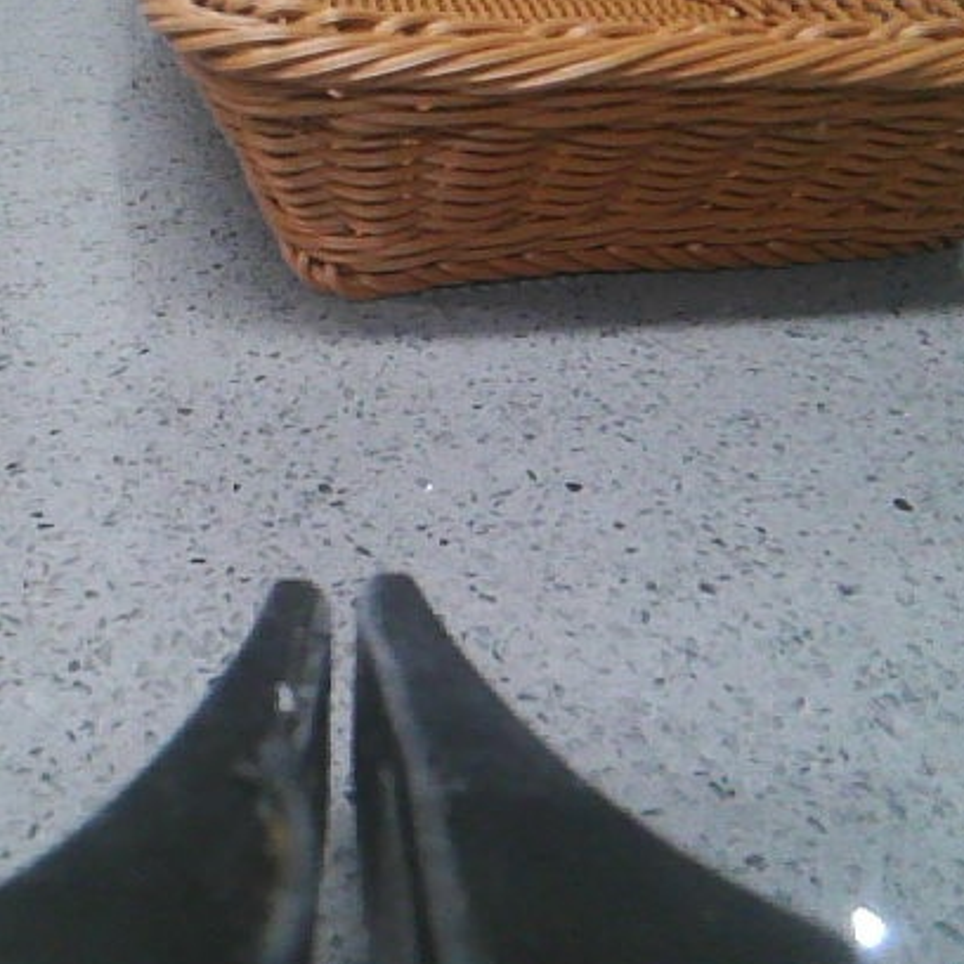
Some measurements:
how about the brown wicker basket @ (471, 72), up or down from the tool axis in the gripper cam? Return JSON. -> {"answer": "up"}
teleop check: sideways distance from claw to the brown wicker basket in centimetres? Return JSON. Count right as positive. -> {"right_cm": 2.5}
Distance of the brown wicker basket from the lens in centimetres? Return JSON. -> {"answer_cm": 20.1}
